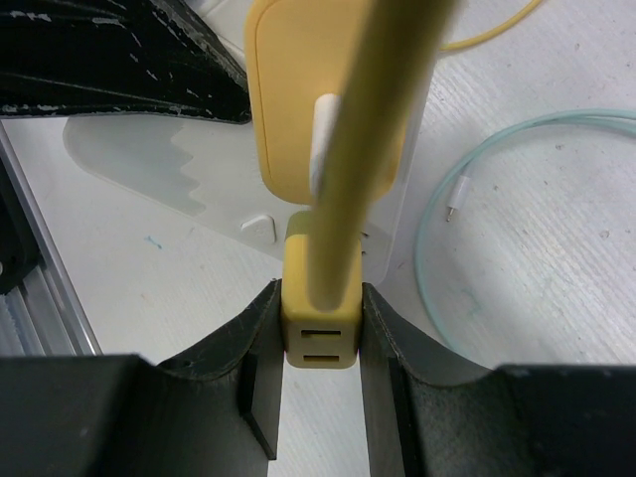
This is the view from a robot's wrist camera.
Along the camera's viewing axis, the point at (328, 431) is 204 mm out.
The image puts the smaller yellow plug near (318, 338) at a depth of 118 mm.
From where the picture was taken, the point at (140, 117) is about 112 mm away.
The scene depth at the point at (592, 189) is 165 mm.
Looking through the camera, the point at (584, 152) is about 166 mm away.
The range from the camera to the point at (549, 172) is 171 mm.
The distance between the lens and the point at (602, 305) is 163 mm.
